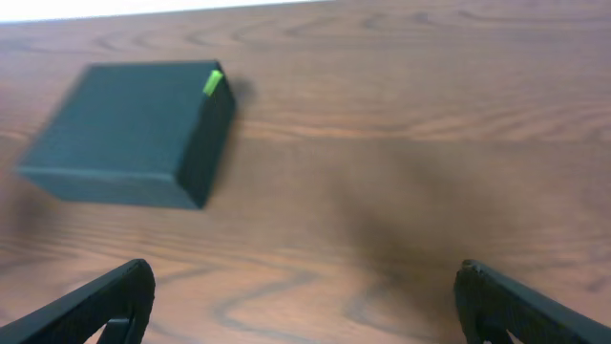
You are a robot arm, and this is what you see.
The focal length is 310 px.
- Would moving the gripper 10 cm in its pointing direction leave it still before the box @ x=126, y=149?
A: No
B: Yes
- B
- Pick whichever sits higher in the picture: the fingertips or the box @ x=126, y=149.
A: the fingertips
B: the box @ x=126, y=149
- B
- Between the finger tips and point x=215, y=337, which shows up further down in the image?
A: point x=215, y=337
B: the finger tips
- A
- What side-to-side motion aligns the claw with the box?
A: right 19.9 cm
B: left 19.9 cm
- B
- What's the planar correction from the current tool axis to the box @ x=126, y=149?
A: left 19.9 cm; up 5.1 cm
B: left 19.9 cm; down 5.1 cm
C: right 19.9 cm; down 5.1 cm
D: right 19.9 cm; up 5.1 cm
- B
